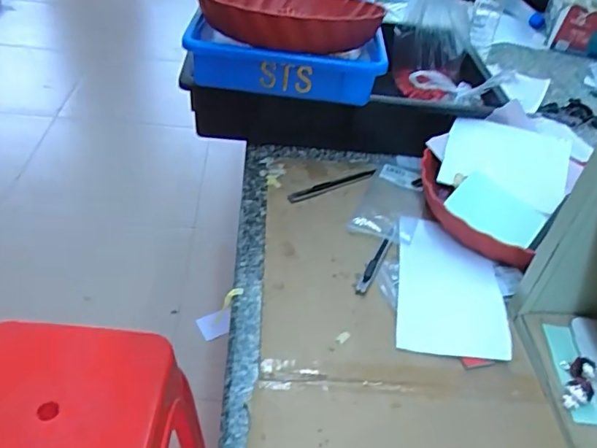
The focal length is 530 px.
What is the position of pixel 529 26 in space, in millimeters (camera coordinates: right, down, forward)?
(594, -508, 1361)

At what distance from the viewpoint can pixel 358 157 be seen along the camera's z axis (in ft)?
2.466

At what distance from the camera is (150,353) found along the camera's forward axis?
2.454 ft

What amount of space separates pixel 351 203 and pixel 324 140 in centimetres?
13.4

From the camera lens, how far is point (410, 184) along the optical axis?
27.38 inches

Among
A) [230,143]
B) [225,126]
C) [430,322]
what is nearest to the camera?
[430,322]

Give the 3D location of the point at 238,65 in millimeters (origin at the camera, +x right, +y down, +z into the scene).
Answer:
(-72, -190, 633)

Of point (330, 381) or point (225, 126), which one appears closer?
point (330, 381)

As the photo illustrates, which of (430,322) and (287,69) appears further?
(287,69)

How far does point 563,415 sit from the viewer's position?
0.438 metres

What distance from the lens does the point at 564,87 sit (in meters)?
1.054

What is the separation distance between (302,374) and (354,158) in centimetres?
37.6

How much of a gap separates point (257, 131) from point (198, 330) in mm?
810

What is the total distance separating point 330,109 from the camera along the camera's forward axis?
0.683 m

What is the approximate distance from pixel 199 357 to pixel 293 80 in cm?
91.1

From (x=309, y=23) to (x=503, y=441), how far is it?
0.467m

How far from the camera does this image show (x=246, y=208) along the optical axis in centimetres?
63.9

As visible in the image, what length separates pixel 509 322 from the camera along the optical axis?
52.0 centimetres

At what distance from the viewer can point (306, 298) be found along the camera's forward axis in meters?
0.527

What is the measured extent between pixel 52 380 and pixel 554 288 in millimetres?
631

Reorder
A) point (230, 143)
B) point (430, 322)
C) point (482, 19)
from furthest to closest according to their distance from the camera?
point (230, 143), point (482, 19), point (430, 322)

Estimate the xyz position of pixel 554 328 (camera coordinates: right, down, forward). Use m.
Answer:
(0.248, 0.101, 0.512)

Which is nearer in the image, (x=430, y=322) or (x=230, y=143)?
(x=430, y=322)
